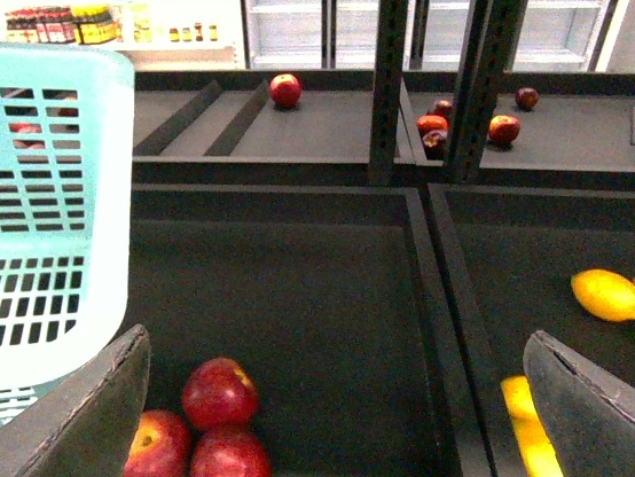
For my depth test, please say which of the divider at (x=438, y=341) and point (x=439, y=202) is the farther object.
Point (x=439, y=202)
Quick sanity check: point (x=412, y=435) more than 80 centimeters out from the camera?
No
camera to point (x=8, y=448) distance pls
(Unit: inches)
2.5 inches
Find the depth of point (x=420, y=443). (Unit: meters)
0.509 meters
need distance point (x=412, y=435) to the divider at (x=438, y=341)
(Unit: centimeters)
13.1 centimeters
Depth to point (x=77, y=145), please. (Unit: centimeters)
37.6 centimeters
